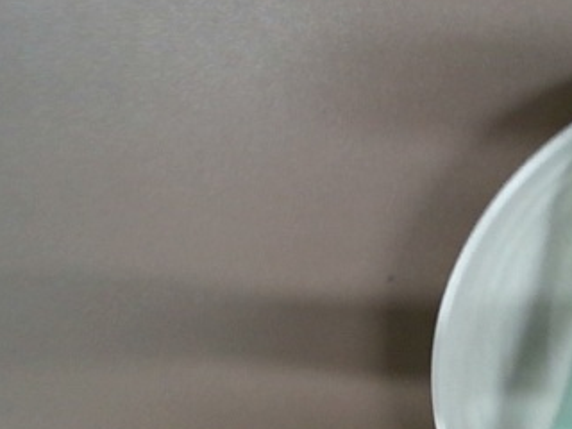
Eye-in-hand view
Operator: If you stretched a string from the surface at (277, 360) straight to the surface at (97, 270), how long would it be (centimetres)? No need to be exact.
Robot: approximately 7 cm
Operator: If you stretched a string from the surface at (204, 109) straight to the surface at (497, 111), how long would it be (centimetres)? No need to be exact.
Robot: approximately 10 cm
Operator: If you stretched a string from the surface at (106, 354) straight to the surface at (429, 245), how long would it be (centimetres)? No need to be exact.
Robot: approximately 12 cm
